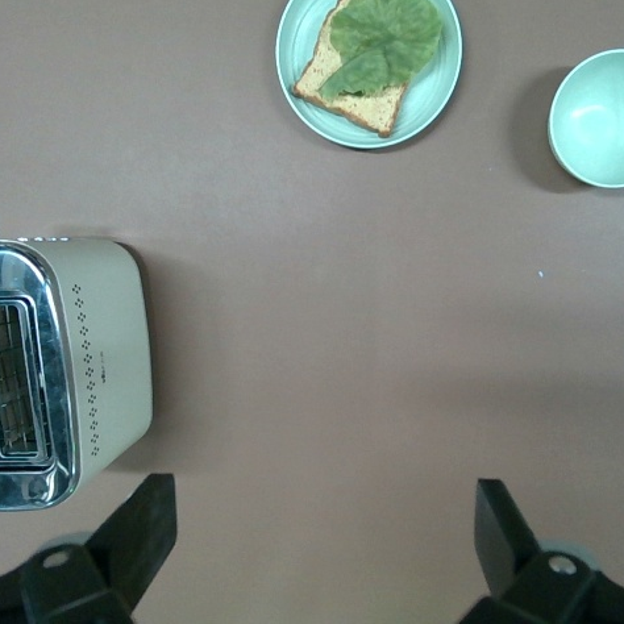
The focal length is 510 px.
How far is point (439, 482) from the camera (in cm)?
63.3
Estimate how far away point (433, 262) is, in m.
0.592
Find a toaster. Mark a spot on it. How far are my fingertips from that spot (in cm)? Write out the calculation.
Where the fingertips would meet: pixel (326, 506), depth ≈ 16.4 cm
Toaster: pixel (48, 311), depth ≈ 44.2 cm
Forward = object depth − fingertip depth = 44.2 − 16.4 = 27.8 cm
Right of the fingertips ≈ -26.1 cm
Down from the fingertips ≈ -6.4 cm
Distance = √(forward² + right² + down²) = √(27.8² + (-26.1)² + (-6.4)²) = 38.7 cm
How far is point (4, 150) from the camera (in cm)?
59.6
